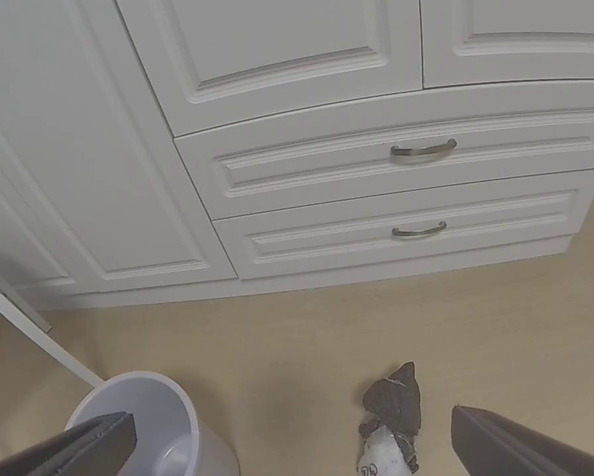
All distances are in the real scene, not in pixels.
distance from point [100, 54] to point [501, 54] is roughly 23.2 in
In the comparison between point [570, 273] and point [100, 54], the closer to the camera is point [100, 54].
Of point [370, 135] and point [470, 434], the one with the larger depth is point [370, 135].
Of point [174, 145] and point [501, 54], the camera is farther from point [174, 145].
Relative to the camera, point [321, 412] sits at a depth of 23.7 in.
